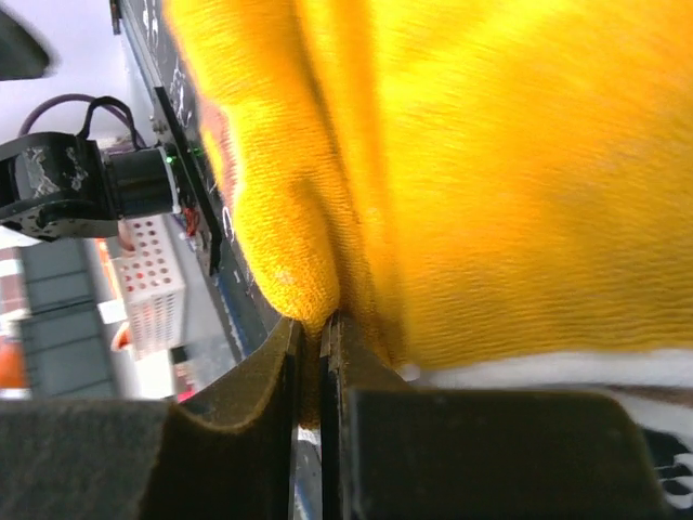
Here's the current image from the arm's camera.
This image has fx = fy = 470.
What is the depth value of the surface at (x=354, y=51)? approximately 11.6 cm
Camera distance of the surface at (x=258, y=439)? approximately 5.5 cm
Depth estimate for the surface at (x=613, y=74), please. approximately 7.4 cm
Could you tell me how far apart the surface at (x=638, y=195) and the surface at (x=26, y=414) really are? approximately 8.4 cm
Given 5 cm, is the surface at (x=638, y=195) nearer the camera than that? no
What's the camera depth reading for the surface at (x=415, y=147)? approximately 11.0 cm
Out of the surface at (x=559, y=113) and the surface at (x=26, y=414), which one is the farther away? the surface at (x=559, y=113)
